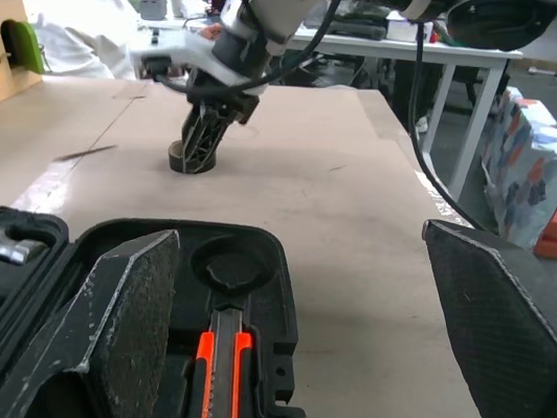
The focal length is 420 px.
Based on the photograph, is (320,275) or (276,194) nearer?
(320,275)

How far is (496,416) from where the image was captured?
0.234 ft

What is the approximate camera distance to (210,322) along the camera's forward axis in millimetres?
229

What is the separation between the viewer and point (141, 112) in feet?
1.828

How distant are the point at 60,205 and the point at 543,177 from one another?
1.563m

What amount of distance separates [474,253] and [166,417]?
6.20 inches

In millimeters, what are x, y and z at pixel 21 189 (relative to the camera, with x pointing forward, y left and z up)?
(372, 237, 19)

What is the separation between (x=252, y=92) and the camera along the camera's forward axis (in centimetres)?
34.4

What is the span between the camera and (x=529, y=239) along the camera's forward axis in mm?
1480

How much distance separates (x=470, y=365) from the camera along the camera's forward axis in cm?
8.0

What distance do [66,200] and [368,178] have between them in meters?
0.289

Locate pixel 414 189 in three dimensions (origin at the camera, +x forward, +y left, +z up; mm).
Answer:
(414, -134, 20)

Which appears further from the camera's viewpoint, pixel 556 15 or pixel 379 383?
pixel 556 15

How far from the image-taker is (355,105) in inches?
24.92

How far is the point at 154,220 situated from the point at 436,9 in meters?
0.247

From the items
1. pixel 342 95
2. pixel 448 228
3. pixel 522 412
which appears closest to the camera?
pixel 522 412

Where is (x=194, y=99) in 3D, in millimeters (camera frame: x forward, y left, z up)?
(344, 70, 91)

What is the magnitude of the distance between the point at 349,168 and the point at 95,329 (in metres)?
0.404

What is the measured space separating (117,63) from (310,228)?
774mm

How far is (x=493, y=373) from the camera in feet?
0.237

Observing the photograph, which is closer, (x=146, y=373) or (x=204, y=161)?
(x=146, y=373)

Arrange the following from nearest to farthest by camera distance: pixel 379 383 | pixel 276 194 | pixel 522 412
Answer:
pixel 522 412
pixel 379 383
pixel 276 194

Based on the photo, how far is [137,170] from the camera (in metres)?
0.416
